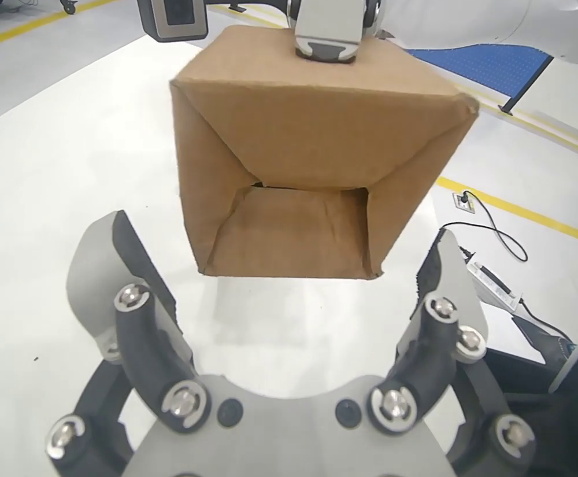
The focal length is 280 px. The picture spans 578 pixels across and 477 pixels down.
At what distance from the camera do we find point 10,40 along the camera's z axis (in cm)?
136.8

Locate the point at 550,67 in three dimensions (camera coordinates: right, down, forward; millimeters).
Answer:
(2479, -1606, 2289)

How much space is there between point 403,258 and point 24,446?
0.385 meters

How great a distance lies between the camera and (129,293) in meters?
0.082

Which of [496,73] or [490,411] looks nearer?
[490,411]

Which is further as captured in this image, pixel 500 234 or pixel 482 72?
pixel 482 72

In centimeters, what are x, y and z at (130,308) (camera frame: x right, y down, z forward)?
(-4.5, 2.0, 7.9)

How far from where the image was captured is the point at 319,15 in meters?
0.079

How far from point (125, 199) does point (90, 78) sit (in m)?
0.251

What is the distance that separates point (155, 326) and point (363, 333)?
24.4 cm

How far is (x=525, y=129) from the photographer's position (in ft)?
7.944

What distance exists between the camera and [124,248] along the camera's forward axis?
91 mm

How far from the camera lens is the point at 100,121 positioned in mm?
342

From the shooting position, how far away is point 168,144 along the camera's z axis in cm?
35.2

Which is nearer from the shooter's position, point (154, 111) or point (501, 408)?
point (501, 408)

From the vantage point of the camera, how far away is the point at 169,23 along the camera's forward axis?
0.146m

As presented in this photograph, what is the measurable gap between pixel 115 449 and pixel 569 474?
0.779 meters
